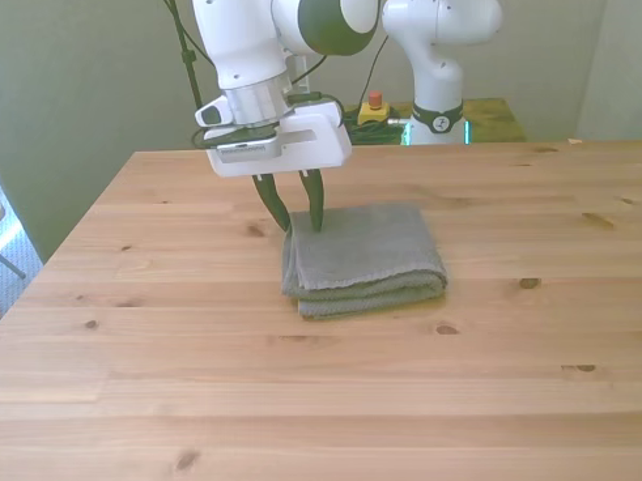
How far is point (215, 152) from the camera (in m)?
0.697
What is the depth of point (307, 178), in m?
0.679
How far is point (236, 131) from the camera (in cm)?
66.3
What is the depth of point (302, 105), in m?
0.638
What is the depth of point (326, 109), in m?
0.630
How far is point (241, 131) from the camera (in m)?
0.666
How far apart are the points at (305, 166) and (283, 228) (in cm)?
11.7
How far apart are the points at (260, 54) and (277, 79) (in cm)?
3.5
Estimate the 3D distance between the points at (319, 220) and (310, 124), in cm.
14.9
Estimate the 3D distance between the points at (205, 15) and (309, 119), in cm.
16.5
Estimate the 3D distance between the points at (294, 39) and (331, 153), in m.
0.144
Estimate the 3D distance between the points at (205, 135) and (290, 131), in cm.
12.2
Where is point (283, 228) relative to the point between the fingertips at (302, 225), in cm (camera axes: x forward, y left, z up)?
-0.2, 2.8, -0.4
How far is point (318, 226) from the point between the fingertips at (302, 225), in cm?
3.4
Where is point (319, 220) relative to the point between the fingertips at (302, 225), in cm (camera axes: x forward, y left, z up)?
-2.1, -2.6, 0.9
